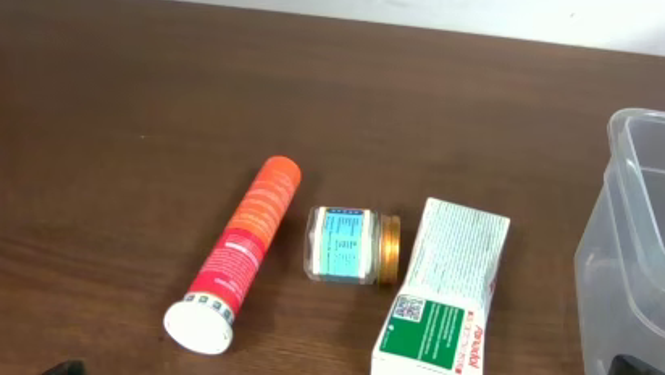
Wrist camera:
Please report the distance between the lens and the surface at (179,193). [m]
0.365
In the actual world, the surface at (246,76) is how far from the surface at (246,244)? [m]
0.247
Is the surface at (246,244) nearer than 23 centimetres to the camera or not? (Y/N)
N
